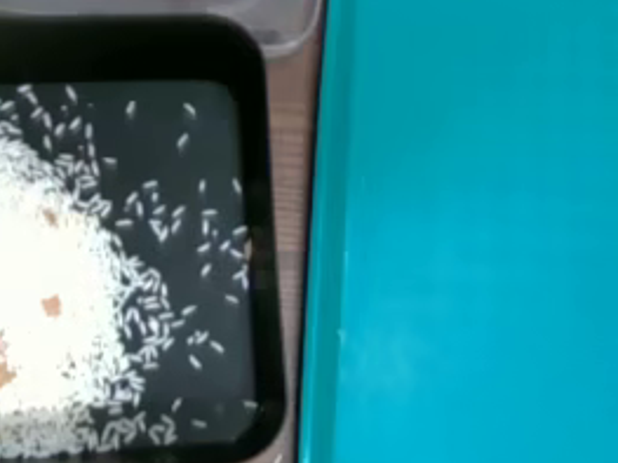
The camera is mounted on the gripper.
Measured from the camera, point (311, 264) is 33.5 centimeters away.
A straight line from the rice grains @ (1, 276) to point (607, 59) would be 30.5 centimeters long.
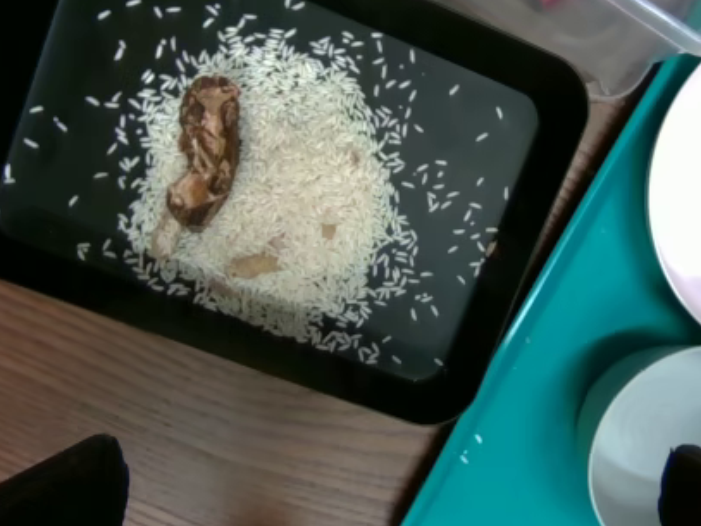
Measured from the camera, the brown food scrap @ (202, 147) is 26.8 centimeters away.
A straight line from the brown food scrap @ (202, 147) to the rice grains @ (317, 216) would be 6.5 centimeters long.
